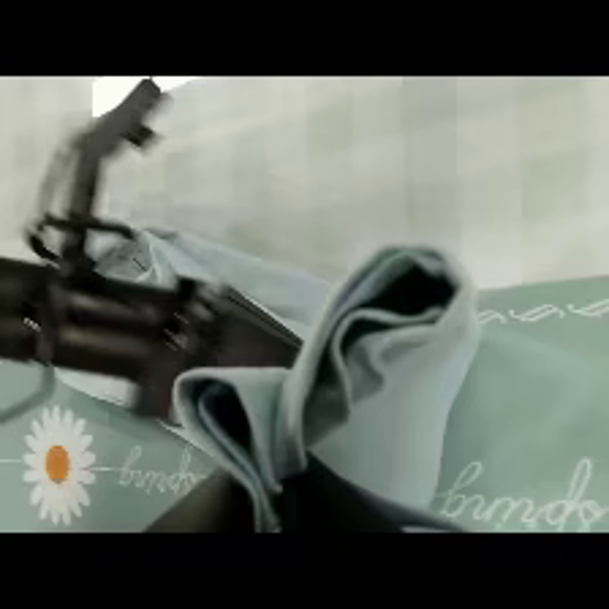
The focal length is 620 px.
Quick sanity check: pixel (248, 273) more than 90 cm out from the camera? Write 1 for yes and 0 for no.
0
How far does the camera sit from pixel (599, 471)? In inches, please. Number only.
14.5
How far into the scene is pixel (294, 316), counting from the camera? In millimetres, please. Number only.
471
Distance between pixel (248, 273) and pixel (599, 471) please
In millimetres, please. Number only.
279
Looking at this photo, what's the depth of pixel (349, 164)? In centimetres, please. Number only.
46.9
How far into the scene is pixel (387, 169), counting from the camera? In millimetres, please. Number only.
452
